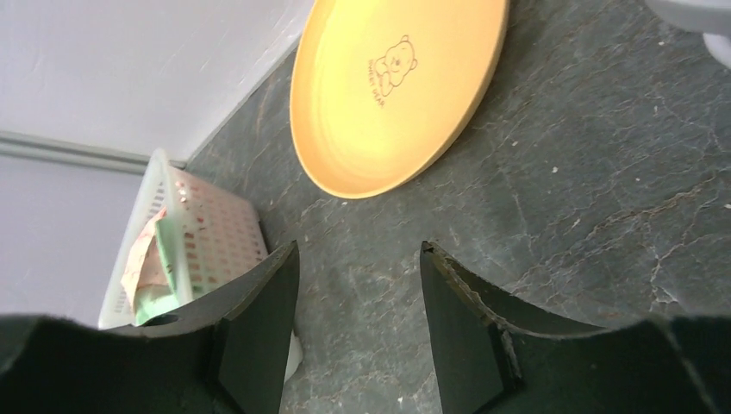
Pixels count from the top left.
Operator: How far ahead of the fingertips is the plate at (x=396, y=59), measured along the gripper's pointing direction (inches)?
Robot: It's 6.5 inches.
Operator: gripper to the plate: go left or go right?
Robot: My answer: right.
